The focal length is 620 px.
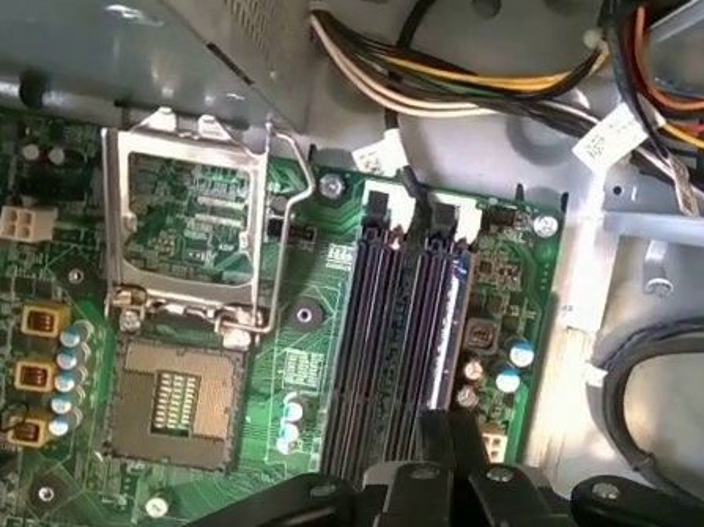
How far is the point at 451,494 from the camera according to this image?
10.9 cm

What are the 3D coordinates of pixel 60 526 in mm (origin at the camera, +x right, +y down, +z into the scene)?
(-98, 89, 218)

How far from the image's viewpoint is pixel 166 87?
140 millimetres

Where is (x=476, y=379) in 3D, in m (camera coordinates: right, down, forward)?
(0.041, 0.038, 0.203)

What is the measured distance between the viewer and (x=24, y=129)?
0.666ft

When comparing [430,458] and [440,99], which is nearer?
[430,458]

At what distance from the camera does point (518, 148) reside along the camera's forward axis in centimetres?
21.1

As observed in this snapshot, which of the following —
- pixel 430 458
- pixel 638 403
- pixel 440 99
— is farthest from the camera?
pixel 638 403

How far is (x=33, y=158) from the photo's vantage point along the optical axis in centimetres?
19.3

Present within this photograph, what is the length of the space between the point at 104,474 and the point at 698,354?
217 mm

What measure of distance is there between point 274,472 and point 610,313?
0.433 feet

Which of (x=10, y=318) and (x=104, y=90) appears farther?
(x=10, y=318)

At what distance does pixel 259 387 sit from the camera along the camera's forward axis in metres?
0.21

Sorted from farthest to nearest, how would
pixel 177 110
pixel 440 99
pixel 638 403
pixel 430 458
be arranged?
pixel 638 403 > pixel 440 99 > pixel 177 110 > pixel 430 458

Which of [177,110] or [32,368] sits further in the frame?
[32,368]

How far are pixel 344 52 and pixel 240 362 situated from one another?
104mm

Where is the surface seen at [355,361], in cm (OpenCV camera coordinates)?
(0.1, 3.2, 20.4)

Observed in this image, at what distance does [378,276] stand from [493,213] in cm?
4.3

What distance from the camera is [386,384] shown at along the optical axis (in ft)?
0.67

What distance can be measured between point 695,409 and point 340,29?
0.19 m

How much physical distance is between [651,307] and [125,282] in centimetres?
18.2

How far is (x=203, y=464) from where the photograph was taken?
0.21m

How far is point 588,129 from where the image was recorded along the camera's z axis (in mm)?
197
